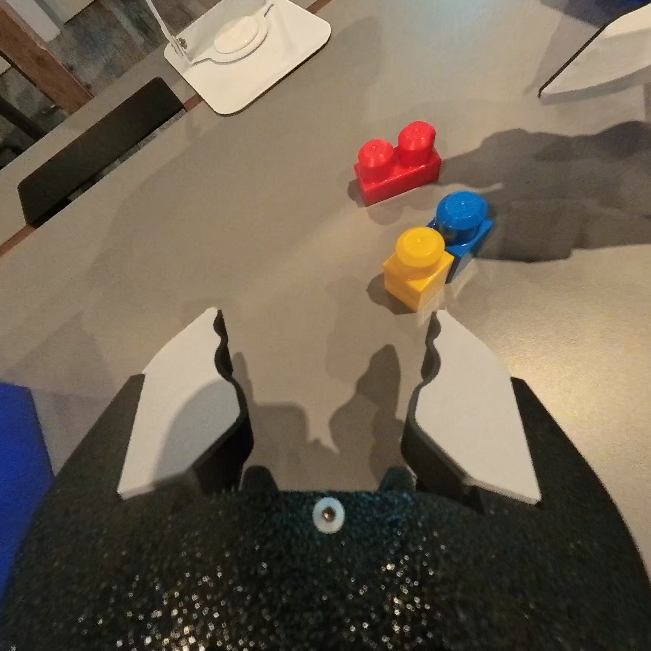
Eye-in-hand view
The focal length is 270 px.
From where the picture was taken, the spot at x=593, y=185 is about 0.199 meters away.
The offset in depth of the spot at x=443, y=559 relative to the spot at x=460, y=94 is -0.207 meters.
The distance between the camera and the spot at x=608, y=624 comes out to 0.041 meters.
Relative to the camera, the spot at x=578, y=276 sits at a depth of 0.184 meters.
